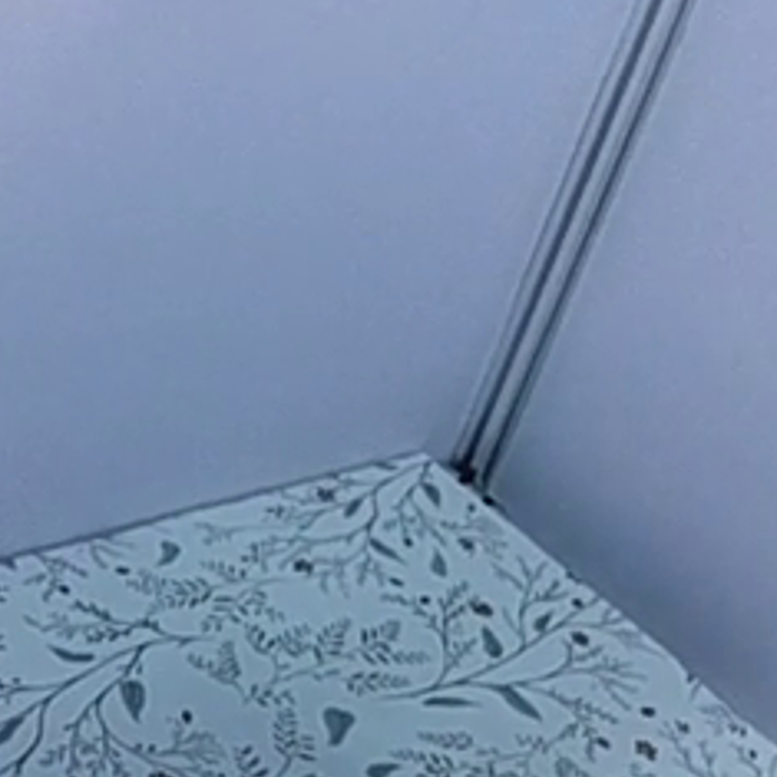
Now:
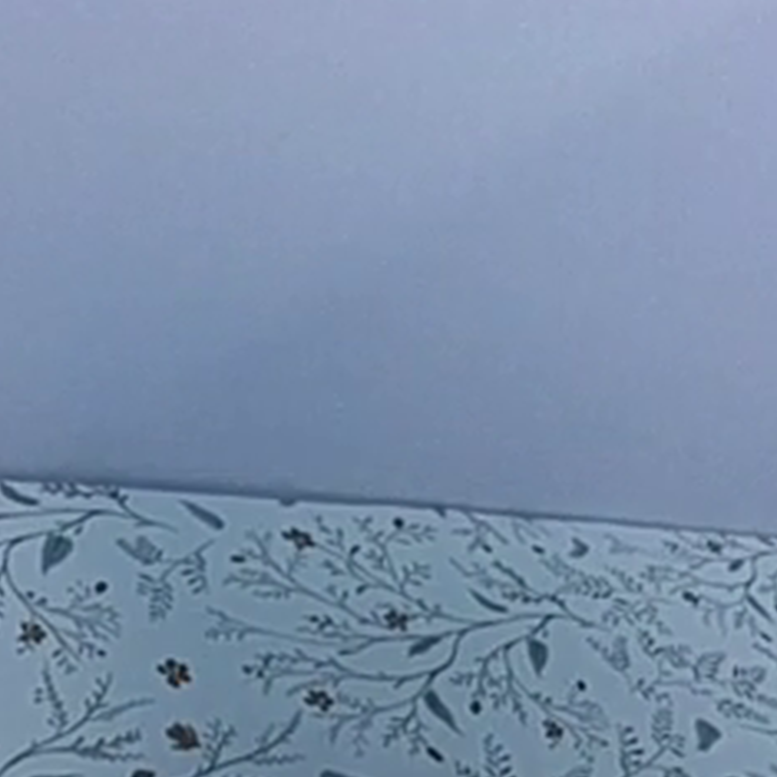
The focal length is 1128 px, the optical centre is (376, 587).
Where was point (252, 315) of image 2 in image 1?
out of view
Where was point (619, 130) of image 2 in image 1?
[55, 128]
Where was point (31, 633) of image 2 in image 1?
out of view
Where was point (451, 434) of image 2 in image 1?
out of view
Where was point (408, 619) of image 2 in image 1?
out of view
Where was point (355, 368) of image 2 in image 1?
out of view
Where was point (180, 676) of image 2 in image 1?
out of view
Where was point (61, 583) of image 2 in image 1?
out of view
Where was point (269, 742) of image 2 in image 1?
out of view
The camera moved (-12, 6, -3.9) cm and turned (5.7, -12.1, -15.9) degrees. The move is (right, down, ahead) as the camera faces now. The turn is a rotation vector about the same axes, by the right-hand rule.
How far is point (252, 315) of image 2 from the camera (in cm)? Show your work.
Match in image 1: out of view, so can't triangulate
Estimated depth ≈ 58.1 cm
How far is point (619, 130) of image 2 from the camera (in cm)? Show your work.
Match in image 1: (55, 128)
Lens distortion: too large to triangulate
Estimated depth ≈ 57.2 cm
